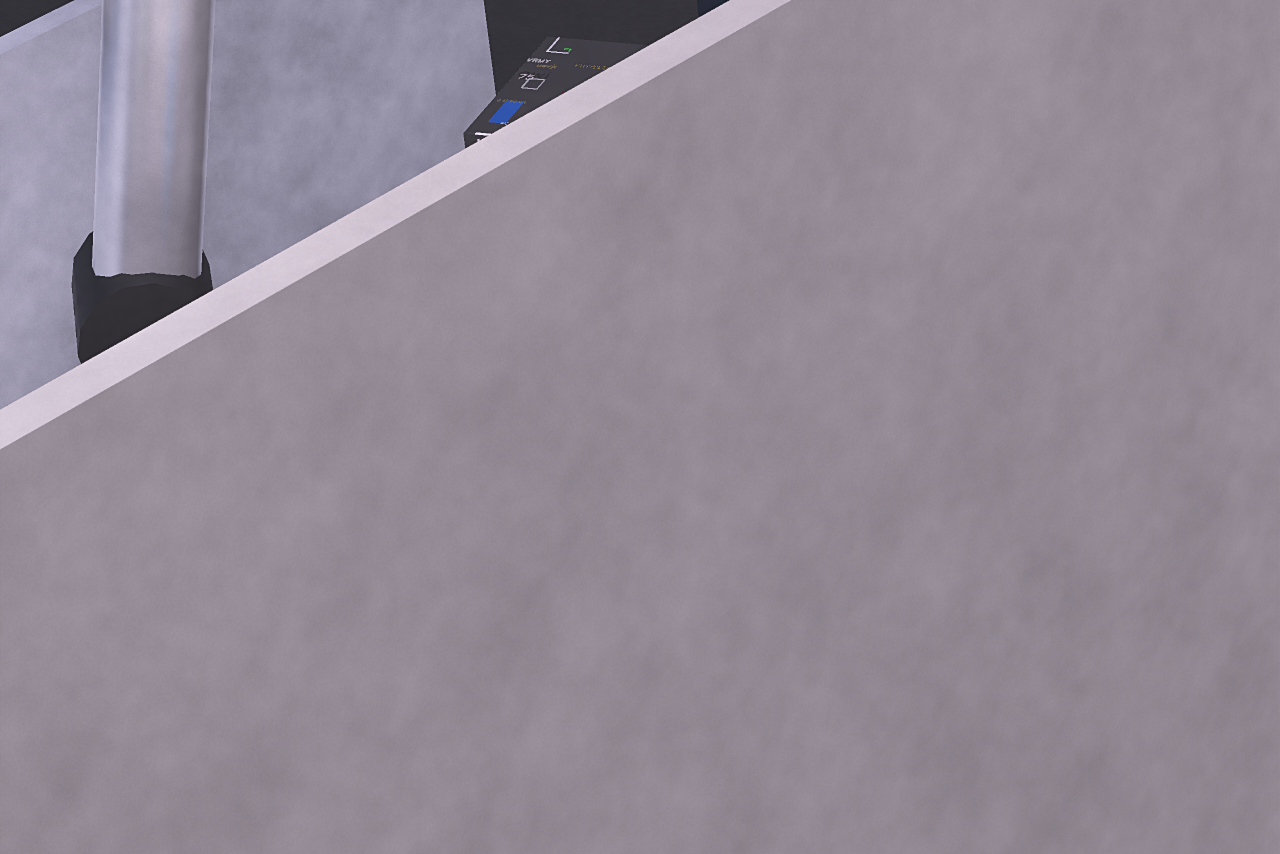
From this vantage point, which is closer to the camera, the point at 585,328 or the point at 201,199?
the point at 585,328

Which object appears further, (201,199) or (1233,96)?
(201,199)

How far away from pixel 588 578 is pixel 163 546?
0.225 m

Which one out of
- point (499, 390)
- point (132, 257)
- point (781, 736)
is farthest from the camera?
point (132, 257)

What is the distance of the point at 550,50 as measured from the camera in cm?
274.1

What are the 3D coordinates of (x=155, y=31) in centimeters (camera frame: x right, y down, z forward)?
(-26.2, -21.4, 237.5)

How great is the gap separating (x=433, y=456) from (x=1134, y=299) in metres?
0.422

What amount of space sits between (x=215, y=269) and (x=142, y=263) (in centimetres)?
50.6

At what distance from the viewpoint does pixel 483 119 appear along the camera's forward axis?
2.668 meters

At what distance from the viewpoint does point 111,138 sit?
2416 millimetres

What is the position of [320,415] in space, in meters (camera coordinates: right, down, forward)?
(-0.111, -0.004, 1.532)

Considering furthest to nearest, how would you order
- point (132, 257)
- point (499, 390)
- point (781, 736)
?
point (132, 257) → point (781, 736) → point (499, 390)

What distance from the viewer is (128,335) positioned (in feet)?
8.038

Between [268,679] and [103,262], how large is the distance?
936 millimetres

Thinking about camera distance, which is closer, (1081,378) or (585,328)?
(585,328)

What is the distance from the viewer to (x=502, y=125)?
2659 millimetres

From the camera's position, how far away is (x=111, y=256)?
244.8 cm

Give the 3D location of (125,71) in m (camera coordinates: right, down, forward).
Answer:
(-0.280, -0.193, 2.391)

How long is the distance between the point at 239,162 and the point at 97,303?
513mm

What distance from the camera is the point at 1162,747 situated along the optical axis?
200.9 cm

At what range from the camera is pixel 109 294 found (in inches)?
95.96

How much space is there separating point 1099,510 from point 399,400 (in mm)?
456

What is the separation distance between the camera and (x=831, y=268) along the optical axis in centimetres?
172.2
